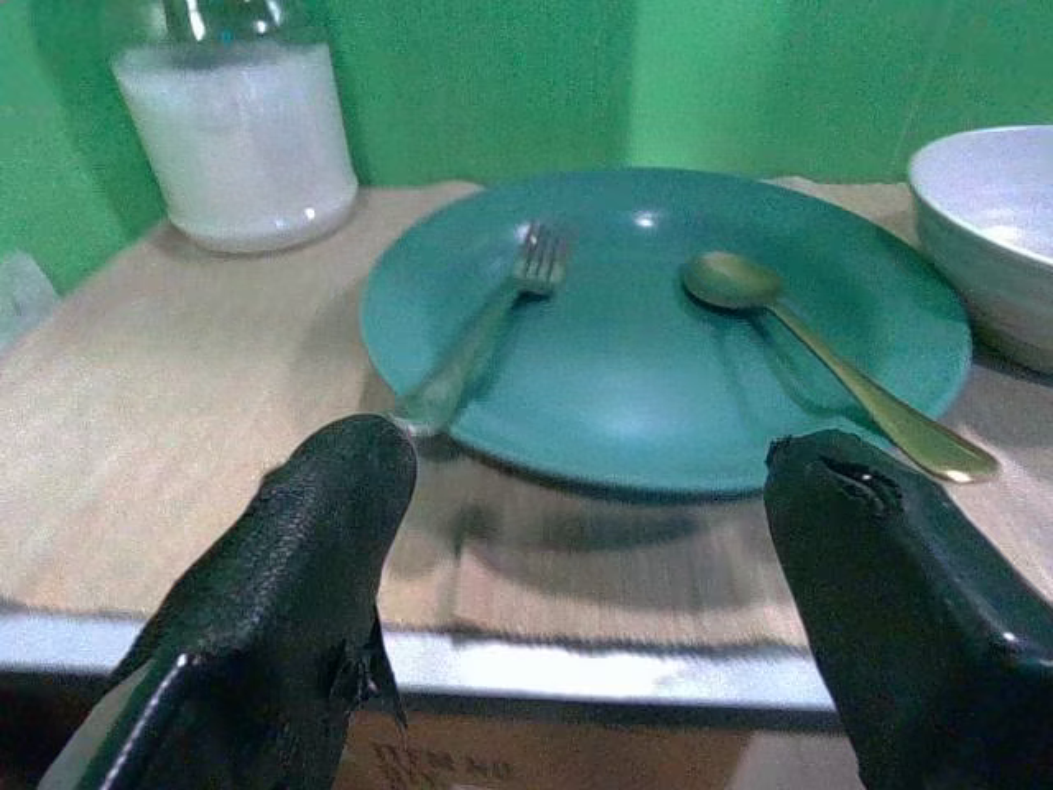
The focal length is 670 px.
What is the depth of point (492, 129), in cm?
42.4
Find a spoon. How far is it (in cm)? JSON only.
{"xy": [726, 280], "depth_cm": 30.0}
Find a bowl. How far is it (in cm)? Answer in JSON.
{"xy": [981, 185], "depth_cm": 30.9}
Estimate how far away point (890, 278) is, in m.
0.27
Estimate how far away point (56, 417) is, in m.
0.28
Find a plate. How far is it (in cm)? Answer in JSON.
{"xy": [619, 385], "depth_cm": 27.4}
